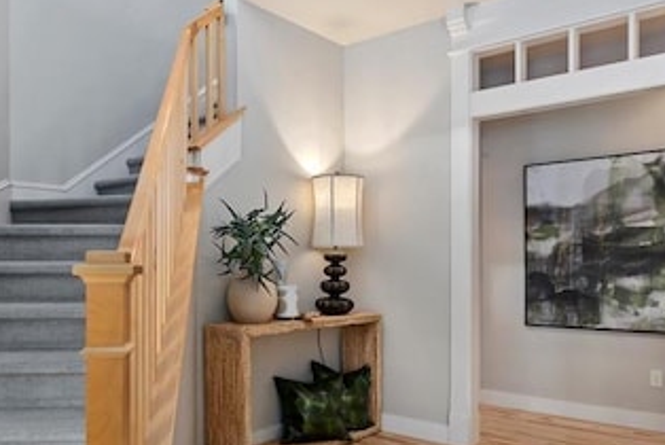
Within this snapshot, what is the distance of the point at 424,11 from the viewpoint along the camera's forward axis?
11.9ft

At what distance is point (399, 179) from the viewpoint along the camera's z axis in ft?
12.7

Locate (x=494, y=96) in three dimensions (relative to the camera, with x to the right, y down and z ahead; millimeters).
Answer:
(904, -703, 3521)

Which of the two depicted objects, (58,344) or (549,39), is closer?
(58,344)

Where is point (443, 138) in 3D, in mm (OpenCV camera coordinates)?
(654, -491, 3694)

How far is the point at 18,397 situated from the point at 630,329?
3.69m

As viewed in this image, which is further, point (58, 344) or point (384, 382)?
point (384, 382)

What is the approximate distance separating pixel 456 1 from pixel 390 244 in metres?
1.46

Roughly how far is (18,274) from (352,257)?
81.8 inches

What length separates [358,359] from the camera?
12.6 feet

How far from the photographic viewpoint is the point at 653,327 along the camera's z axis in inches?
158

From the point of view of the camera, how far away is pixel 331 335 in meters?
3.90

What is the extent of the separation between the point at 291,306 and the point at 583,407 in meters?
2.32

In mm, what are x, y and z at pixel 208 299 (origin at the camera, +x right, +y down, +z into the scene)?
(-682, 426, 3202)

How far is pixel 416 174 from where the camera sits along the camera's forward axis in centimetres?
379

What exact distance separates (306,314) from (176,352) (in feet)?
4.43

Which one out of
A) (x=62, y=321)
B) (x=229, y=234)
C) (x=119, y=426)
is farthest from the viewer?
(x=229, y=234)

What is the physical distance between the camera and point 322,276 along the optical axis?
12.7 ft

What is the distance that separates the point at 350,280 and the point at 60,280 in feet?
6.28

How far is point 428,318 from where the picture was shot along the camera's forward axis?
3.68 metres

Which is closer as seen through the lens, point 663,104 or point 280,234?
point 280,234

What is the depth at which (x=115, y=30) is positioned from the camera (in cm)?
431

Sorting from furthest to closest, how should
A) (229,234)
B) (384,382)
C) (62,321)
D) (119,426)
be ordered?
1. (384,382)
2. (229,234)
3. (62,321)
4. (119,426)
